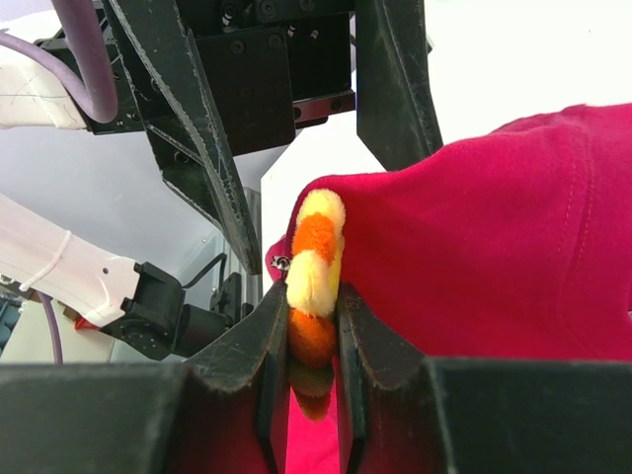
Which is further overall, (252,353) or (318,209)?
(318,209)

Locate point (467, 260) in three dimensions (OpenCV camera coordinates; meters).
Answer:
(0.054, 0.008, 0.152)

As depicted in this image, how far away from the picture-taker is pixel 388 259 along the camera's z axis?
0.151 m

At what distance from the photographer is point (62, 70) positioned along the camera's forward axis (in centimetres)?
23.2

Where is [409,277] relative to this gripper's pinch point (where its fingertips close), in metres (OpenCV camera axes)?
(0.034, -0.003, 0.006)

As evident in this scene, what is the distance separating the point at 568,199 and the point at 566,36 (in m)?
0.250

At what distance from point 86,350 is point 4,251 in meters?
2.426

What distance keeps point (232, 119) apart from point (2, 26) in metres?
0.196

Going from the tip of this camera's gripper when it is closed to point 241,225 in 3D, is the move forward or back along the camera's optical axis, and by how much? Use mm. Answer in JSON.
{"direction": "back", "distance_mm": 27}

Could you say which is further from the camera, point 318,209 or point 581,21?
point 581,21

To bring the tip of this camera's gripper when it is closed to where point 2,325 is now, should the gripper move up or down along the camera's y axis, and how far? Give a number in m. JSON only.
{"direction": "down", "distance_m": 0.455}

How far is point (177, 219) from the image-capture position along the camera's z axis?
78.8 cm

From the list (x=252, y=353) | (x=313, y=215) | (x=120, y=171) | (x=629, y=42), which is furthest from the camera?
(x=120, y=171)

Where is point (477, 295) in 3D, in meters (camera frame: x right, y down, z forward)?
(0.061, 0.022, 0.159)

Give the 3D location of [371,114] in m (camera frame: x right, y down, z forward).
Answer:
(0.022, -0.048, 0.168)

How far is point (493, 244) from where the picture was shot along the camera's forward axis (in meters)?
0.149

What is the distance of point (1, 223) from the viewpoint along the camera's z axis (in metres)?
0.377

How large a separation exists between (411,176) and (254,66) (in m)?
0.078

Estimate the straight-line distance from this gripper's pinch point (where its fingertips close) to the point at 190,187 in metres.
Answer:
0.063

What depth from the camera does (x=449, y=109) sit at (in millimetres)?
398

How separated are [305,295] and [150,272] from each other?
1.368 ft

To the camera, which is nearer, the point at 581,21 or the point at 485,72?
the point at 581,21

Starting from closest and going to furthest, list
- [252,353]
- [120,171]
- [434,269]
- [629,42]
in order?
[252,353] < [434,269] < [629,42] < [120,171]

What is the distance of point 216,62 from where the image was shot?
163mm

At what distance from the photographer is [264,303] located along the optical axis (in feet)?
0.378

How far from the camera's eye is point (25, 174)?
2.248 feet

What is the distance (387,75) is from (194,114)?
6.7 centimetres
